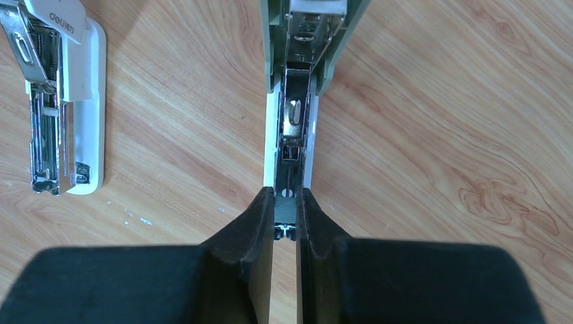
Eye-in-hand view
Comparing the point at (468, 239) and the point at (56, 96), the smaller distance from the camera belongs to the point at (56, 96).
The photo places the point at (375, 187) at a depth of 19.2 centimeters.
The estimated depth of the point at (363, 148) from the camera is 18.4 centimeters.
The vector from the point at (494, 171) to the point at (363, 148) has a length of 8.9 centimeters.
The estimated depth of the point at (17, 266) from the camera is 21.0 centimeters.
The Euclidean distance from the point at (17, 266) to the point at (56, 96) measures 14.8 centimeters.
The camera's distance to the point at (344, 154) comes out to 18.5 centimeters.
